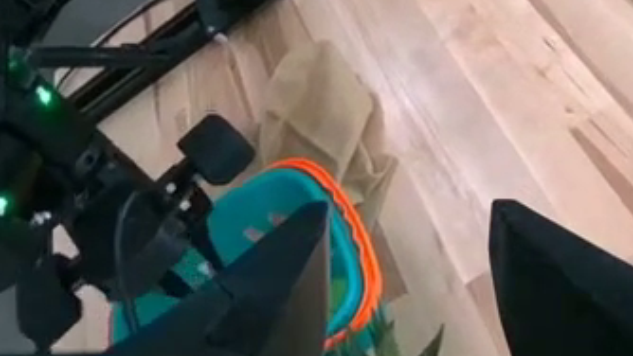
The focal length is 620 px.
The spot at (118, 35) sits 95.9 cm from the camera.
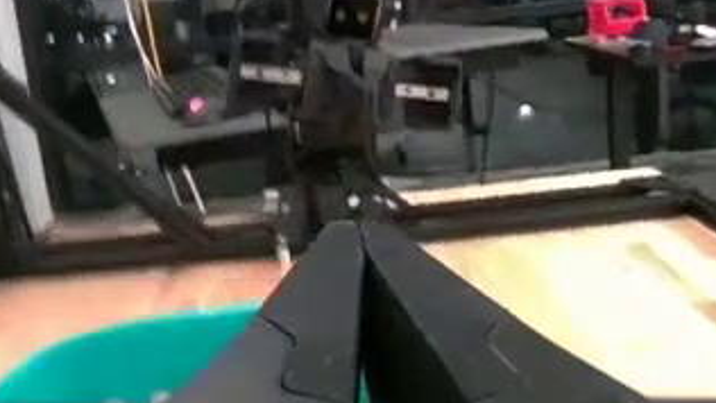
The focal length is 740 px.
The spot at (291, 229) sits 76.9 cm from the camera.
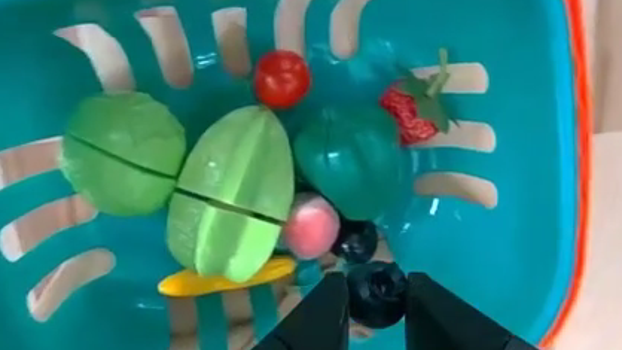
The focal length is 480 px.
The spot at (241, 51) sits 22.6 cm from the camera.
